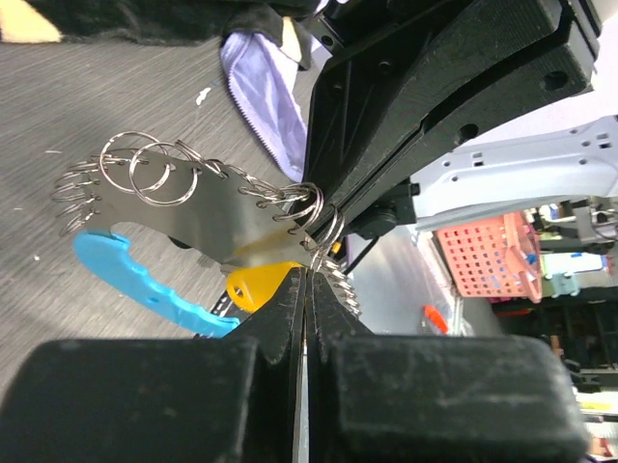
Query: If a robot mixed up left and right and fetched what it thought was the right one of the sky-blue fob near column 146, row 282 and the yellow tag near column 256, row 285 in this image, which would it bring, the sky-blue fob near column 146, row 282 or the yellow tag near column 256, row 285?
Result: The sky-blue fob
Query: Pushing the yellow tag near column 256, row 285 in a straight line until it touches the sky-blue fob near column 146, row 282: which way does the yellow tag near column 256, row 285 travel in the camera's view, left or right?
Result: Left
